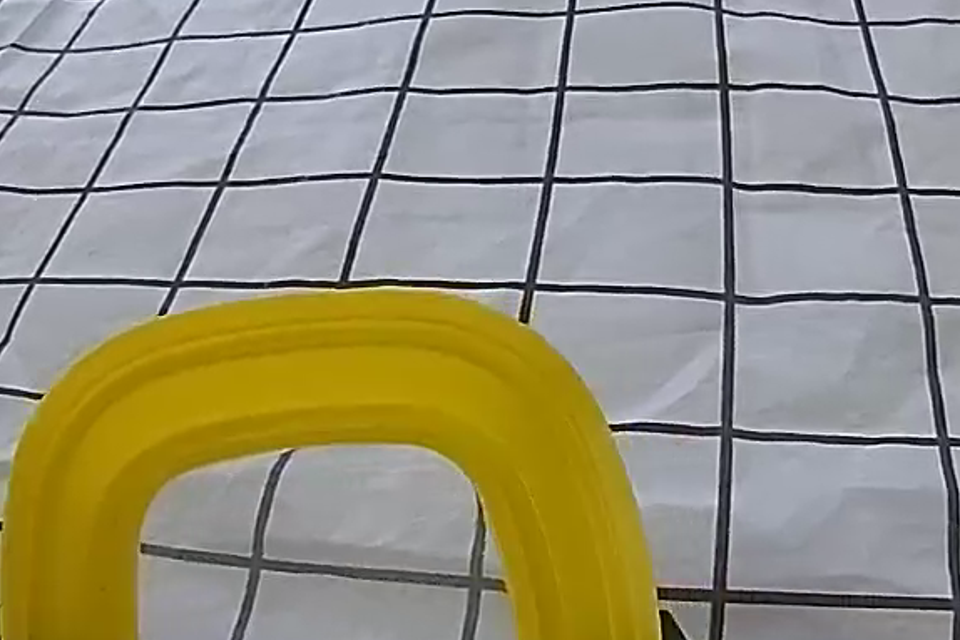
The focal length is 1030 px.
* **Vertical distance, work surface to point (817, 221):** 0.000 meters
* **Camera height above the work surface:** 0.183 meters
